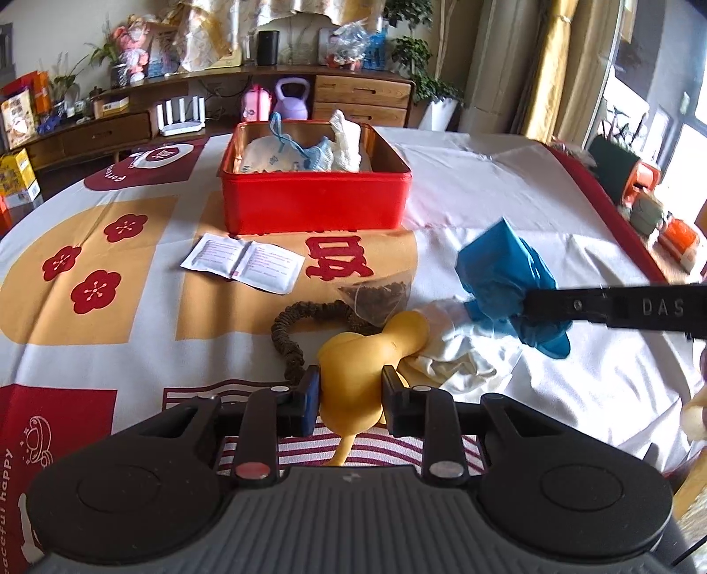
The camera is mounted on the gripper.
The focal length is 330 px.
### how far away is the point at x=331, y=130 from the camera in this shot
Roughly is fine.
About 16 in.

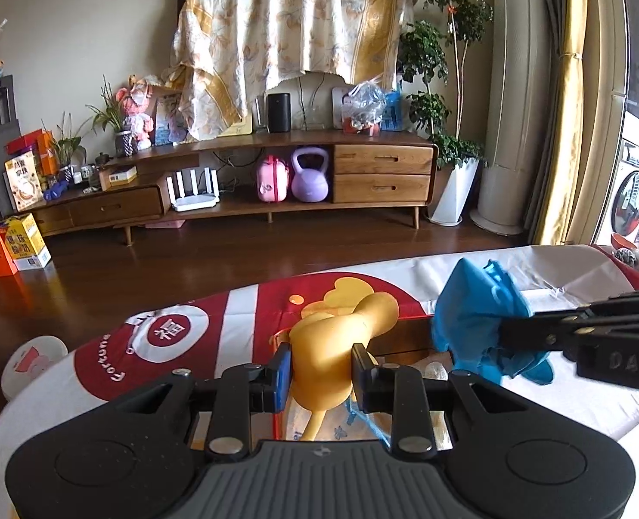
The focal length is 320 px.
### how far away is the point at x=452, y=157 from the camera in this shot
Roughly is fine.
About 57 in.

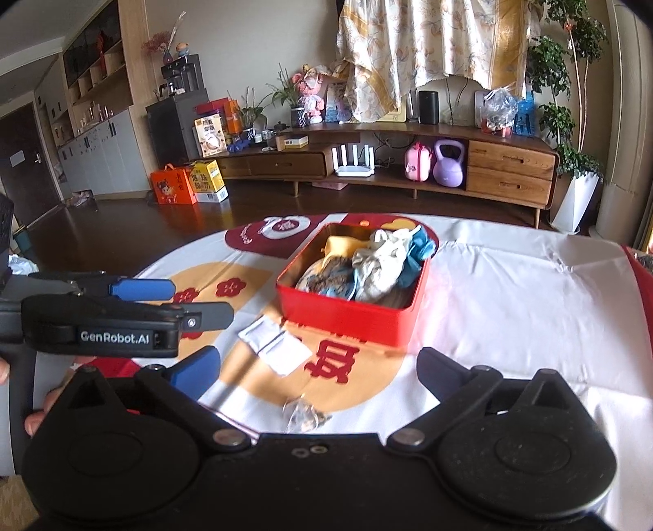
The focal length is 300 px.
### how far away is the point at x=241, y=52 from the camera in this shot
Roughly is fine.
About 69 in.

